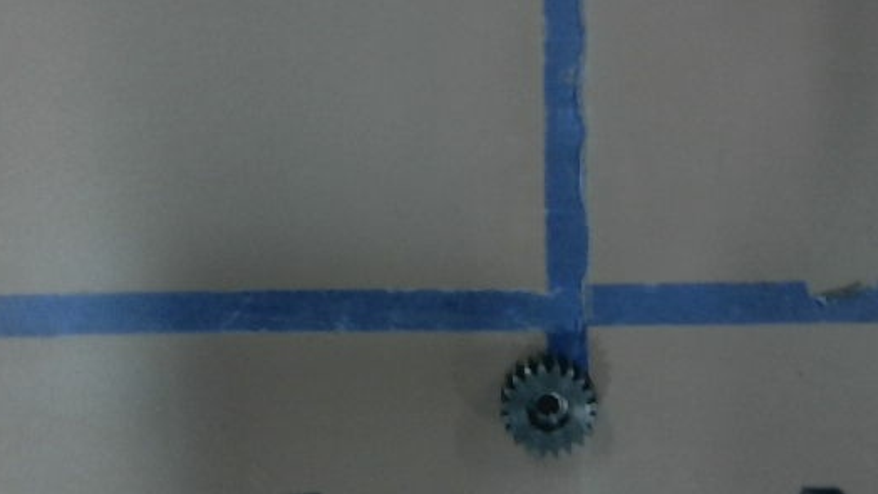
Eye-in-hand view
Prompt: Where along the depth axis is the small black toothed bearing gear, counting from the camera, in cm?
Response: 17.7 cm

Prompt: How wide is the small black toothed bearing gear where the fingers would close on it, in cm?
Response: 2.2 cm

